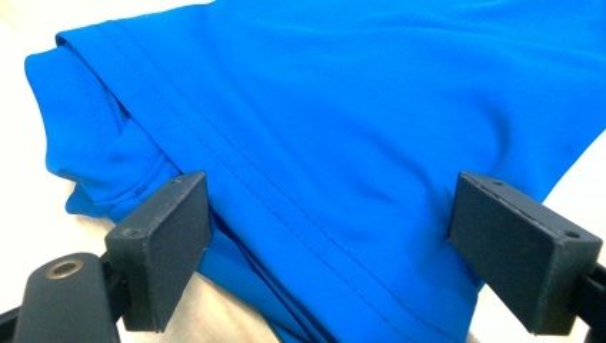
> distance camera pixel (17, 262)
Approx. 9.8 cm
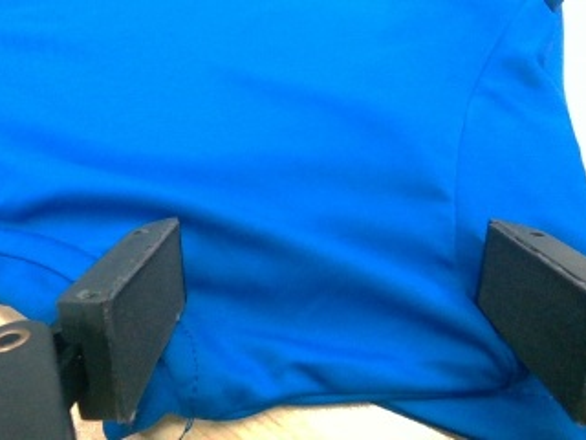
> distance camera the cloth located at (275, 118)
Approx. 12.0 cm
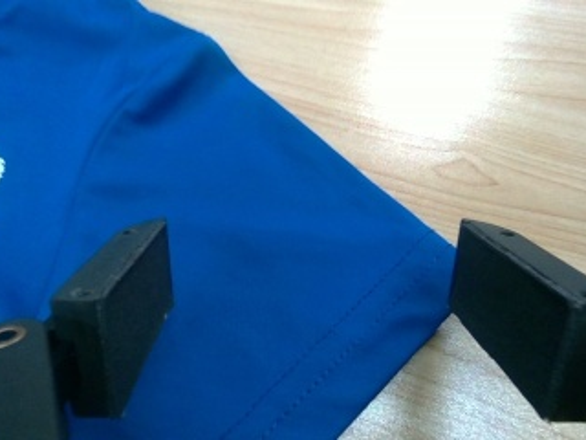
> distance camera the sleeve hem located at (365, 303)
Approx. 11.1 cm
